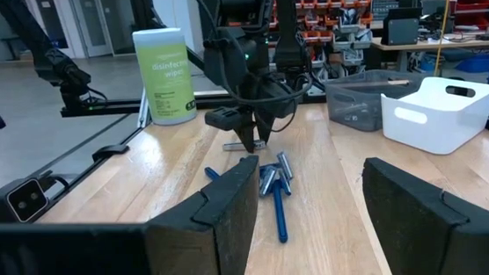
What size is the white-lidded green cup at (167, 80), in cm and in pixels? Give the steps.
True size ~ 20.9 cm
Opposite edges: (156, 29), (177, 123)
Size in pixels = sqrt((177 - 156)**2 + (123 - 29)**2) = 96 px
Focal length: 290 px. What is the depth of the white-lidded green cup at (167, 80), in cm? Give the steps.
Distance = focal length * true size / size in pixels = 290 * 20.9 / 96 = 63.1 cm
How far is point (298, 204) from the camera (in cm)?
37.5
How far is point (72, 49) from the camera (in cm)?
489.7
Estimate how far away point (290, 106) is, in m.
0.459
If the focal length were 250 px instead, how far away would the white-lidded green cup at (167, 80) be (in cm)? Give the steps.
Distance = focal length * true size / size in pixels = 250 * 20.9 / 96 = 54.4 cm
